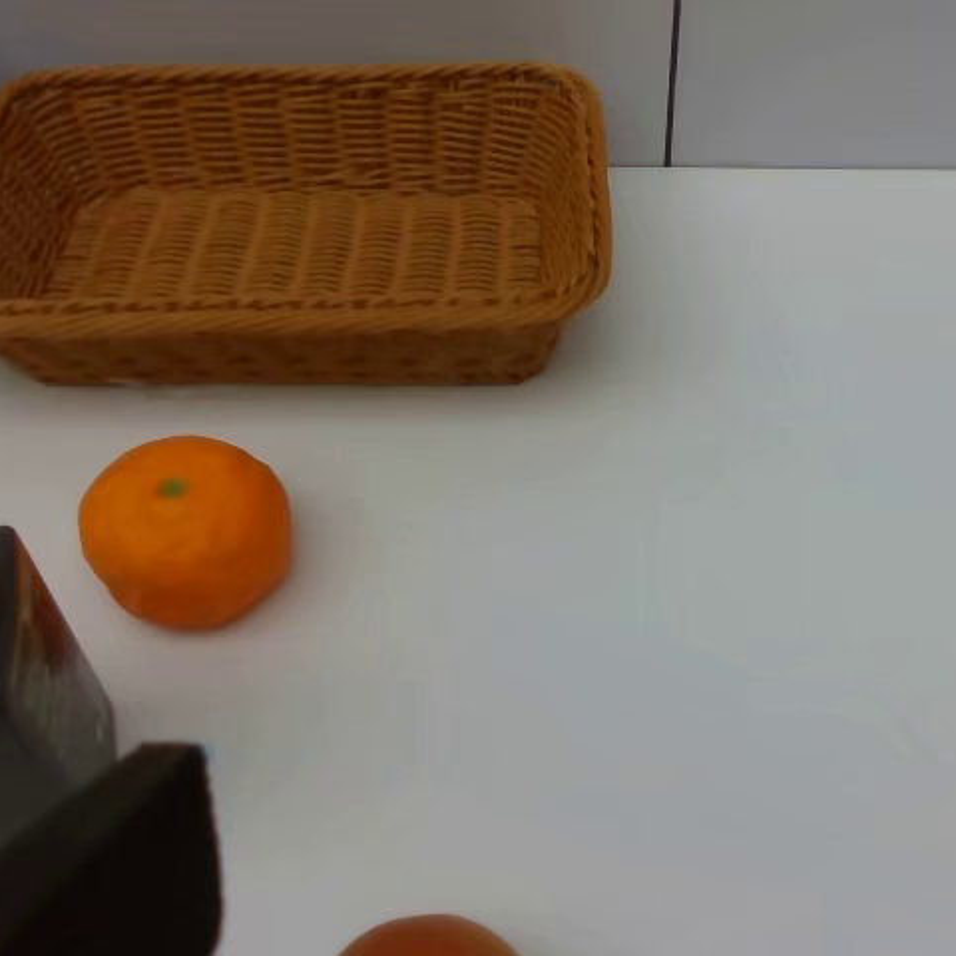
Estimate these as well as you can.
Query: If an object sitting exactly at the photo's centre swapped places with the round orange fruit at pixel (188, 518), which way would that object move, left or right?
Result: Left
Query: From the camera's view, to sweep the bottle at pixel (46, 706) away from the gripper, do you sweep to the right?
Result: No
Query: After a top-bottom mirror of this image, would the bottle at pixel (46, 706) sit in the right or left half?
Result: Left
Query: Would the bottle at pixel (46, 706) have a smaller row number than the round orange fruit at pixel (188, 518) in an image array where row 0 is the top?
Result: No
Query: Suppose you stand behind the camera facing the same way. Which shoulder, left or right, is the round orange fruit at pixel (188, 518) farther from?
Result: Right
